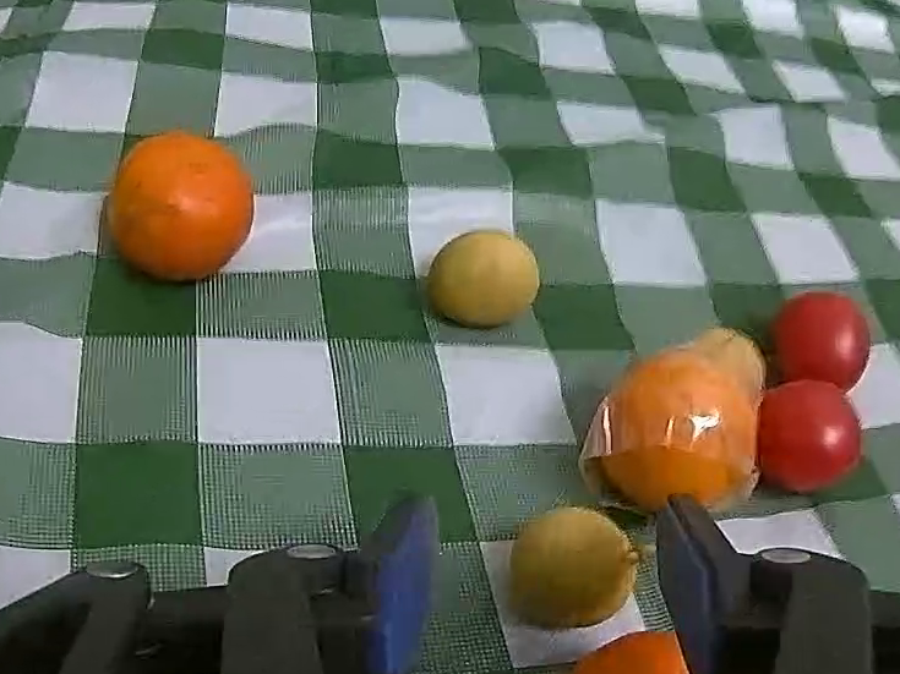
To make the yellow fruit located at (485,279) bump the orange fruit located at (179,197) by a sideways shove, should the shove go rightward or leftward, as the camera sees it? Answer: leftward
Does a push to the left in the image carry the orange fruit located at (179,197) away from or toward the yellow fruit located at (485,279)? Answer: away from
